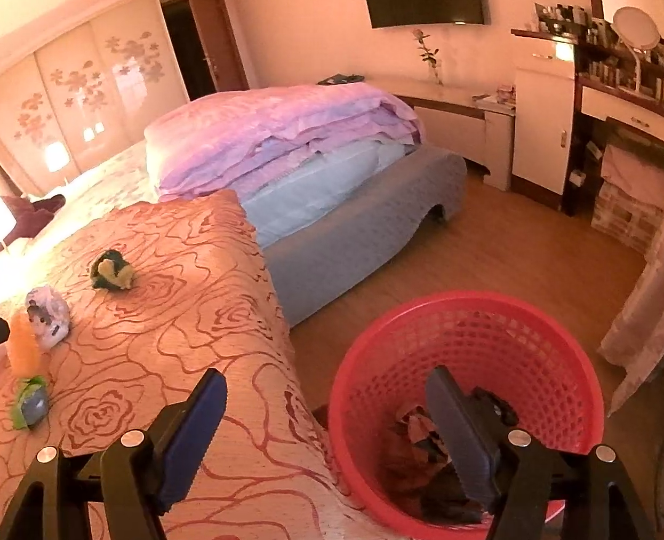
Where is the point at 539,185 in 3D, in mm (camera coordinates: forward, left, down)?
(1264, -955, -402)

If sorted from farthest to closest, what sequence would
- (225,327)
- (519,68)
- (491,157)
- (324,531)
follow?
(491,157) → (519,68) → (225,327) → (324,531)

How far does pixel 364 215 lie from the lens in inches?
38.66

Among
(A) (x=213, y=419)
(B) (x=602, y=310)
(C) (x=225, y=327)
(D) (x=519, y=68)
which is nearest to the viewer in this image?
(A) (x=213, y=419)

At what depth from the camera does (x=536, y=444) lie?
0.063m

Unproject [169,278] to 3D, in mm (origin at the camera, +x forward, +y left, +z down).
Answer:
(294, 159, 6)

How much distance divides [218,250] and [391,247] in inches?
34.16

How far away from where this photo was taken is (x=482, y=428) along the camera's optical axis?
73 millimetres

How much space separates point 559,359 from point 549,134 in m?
1.299

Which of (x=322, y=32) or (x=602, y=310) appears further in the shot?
(x=322, y=32)

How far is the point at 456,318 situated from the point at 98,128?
3996mm

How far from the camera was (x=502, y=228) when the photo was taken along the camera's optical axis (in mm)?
1216

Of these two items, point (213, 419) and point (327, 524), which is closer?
point (213, 419)

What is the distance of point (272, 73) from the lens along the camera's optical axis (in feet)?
11.637

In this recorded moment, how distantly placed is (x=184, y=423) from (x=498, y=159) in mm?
1646

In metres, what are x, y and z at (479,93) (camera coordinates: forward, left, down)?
(1.527, -0.826, -1.005)

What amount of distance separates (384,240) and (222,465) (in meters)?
0.984

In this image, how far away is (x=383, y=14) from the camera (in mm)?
1726

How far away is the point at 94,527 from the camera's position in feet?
0.365

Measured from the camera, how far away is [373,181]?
3.453ft

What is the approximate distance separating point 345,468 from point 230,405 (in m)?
0.081

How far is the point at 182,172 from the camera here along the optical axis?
0.764 meters

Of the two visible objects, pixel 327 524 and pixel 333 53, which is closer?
pixel 327 524
